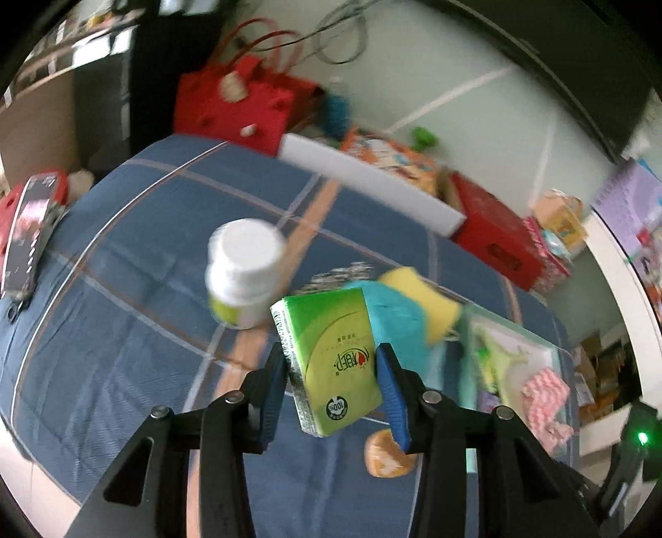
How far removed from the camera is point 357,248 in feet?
1.175

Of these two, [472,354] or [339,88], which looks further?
[339,88]

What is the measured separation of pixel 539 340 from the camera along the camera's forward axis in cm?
36.8

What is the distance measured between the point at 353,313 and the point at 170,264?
0.234 m

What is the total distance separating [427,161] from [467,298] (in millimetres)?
385

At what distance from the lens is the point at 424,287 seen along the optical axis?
29.2 cm

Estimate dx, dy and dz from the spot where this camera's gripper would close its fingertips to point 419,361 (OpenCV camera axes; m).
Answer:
(0.073, 0.027, 0.059)

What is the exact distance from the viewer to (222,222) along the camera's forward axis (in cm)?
30.1

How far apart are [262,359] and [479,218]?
56.7 centimetres

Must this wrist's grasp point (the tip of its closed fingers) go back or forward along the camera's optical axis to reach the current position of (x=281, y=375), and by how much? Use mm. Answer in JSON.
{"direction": "back", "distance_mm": 35}

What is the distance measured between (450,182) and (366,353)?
67.2 centimetres

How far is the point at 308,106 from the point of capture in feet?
1.573

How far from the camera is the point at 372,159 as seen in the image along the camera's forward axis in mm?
519

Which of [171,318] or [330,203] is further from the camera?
[330,203]

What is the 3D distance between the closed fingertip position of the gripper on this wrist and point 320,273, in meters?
0.187

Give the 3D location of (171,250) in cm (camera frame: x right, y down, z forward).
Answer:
(-18.4, -4.1, 25.5)

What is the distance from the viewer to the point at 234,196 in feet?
1.099

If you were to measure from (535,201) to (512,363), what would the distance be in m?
0.684

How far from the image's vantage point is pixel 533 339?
36.9 centimetres

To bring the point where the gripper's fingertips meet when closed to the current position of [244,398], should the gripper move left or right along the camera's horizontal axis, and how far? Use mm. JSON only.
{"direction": "left", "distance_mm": 28}

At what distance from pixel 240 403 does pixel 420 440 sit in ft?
0.186

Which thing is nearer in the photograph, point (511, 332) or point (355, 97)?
point (511, 332)

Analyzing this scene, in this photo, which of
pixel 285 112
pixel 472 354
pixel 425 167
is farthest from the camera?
pixel 425 167

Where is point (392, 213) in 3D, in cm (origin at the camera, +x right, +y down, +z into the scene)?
(11.8, -13.3, 44.9)

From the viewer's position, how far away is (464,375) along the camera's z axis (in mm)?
283

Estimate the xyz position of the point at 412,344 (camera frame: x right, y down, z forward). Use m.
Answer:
(0.067, 0.048, 0.194)

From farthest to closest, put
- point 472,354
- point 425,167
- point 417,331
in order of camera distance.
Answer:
point 425,167
point 472,354
point 417,331
